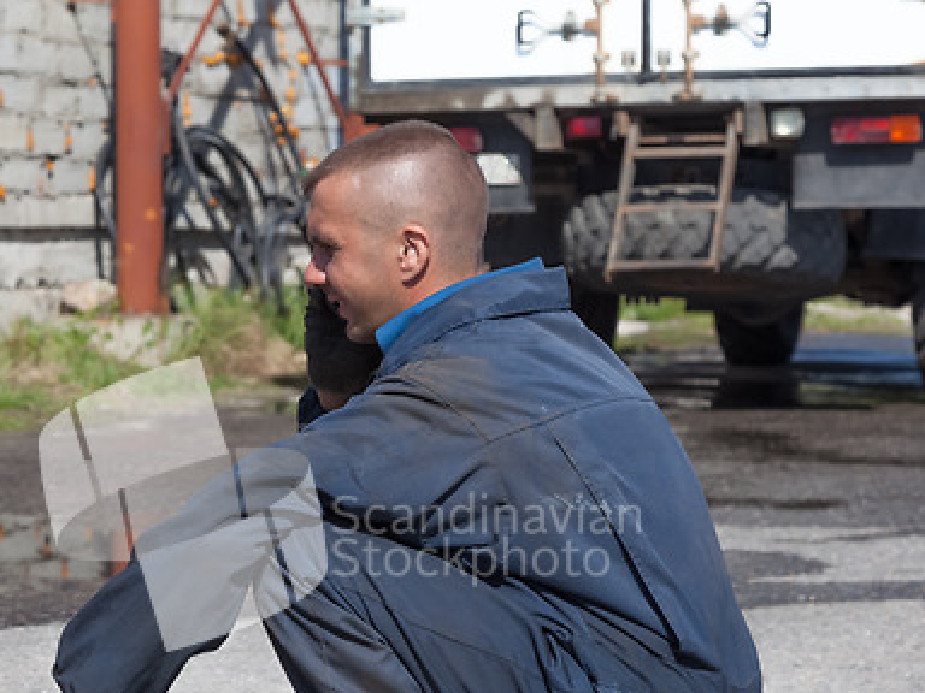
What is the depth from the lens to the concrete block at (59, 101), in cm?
1118.0
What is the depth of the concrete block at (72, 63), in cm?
1121.9
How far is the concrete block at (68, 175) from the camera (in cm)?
1128.1
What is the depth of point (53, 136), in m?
11.109
